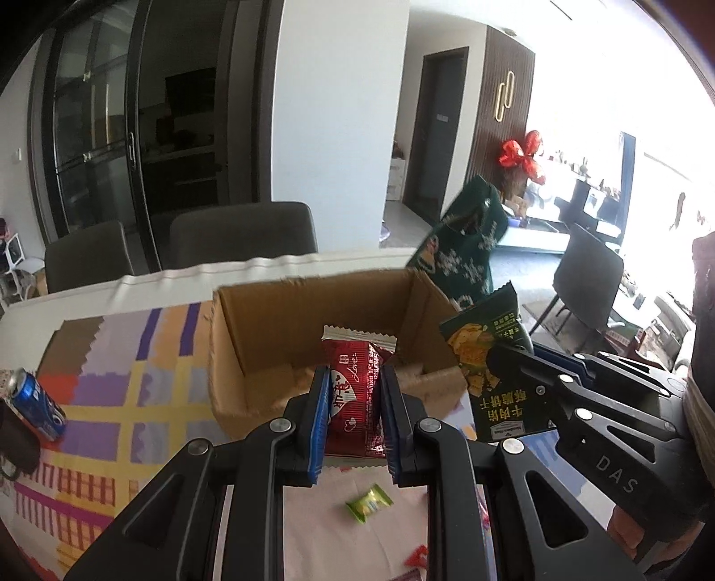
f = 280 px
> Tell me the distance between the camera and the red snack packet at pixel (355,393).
108 millimetres
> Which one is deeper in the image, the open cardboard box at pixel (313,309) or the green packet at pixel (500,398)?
the open cardboard box
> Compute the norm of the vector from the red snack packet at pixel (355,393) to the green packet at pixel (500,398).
89 millimetres
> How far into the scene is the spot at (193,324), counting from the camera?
419 millimetres
